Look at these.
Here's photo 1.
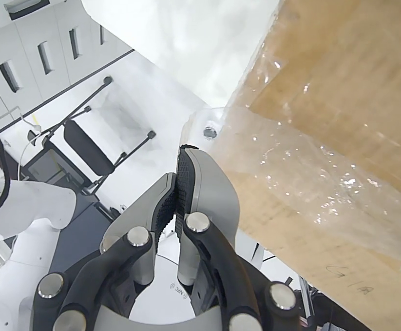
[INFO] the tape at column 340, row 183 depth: 15.2 cm
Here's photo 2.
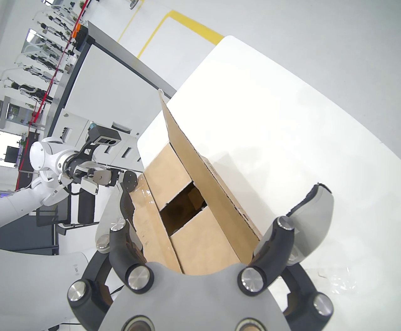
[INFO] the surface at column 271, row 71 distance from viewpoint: 39.9 cm
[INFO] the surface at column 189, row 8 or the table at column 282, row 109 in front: the table at column 282, row 109
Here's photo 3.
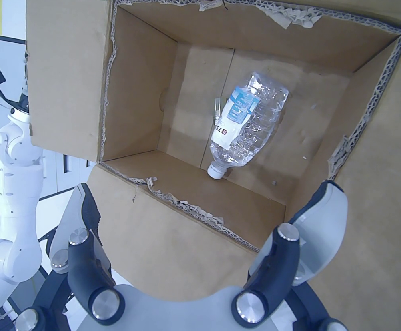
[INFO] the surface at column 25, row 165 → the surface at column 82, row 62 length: 37.8 cm
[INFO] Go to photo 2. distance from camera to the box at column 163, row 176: 34.5 cm
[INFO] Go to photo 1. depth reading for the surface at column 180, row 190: 11.4 cm
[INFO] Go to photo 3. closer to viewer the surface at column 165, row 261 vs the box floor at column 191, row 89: the surface at column 165, row 261
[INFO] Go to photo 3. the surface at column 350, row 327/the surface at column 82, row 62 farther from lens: the surface at column 82, row 62
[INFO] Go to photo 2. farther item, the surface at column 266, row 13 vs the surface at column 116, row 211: the surface at column 266, row 13
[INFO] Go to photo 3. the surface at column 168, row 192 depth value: 27.7 cm
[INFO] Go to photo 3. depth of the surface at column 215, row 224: 24.1 cm
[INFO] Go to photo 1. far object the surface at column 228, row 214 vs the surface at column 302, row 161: the surface at column 302, row 161
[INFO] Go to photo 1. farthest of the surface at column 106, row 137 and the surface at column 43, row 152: the surface at column 106, row 137
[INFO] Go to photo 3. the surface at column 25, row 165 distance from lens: 44.4 cm
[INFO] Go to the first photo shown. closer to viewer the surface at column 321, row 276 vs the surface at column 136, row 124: the surface at column 321, row 276
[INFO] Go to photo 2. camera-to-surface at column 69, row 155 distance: 35.2 cm
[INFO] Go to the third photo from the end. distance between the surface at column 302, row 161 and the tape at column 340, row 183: 2.4 cm
